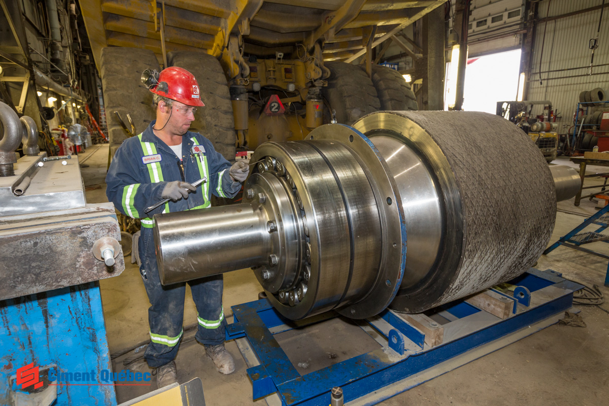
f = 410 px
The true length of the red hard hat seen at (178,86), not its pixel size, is 0.30 metres.
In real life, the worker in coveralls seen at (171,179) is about 1.81 metres long.
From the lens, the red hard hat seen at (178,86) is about 2.28 metres away.
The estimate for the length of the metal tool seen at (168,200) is 0.37 metres.
